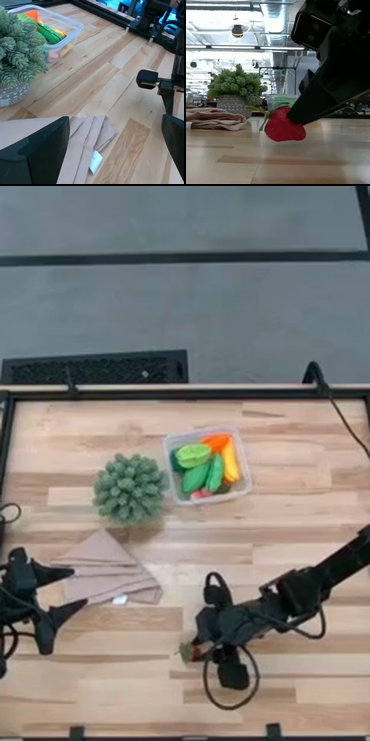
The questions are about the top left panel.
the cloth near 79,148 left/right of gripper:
left
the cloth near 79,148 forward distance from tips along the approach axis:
4.1 inches
